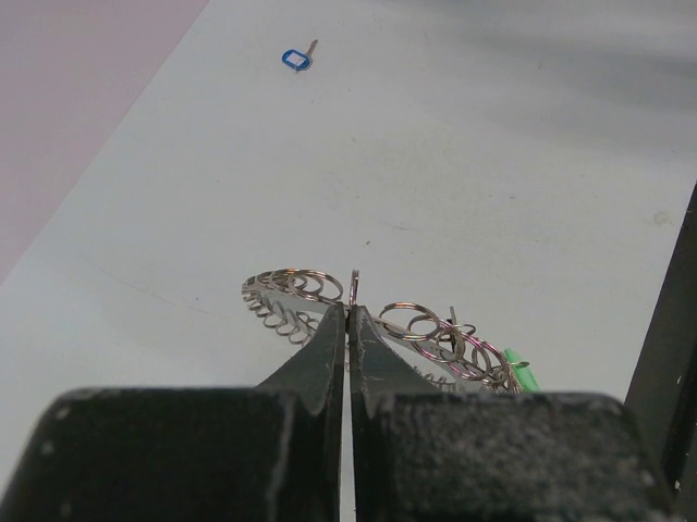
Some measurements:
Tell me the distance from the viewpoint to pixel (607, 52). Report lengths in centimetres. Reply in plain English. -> In this image, the depth of pixel (607, 52) is roughly 43.4 centimetres.
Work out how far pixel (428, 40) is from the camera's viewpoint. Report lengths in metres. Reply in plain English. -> The distance between the lens and pixel (428, 40) is 0.512 metres.
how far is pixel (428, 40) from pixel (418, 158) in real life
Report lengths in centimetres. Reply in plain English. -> In the real scene, pixel (418, 158) and pixel (428, 40) are separated by 17.2 centimetres, point to point.
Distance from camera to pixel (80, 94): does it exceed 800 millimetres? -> no
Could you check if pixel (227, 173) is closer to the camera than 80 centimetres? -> yes
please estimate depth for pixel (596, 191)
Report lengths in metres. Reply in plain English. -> Pixel (596, 191) has a depth from the camera of 0.382 metres.
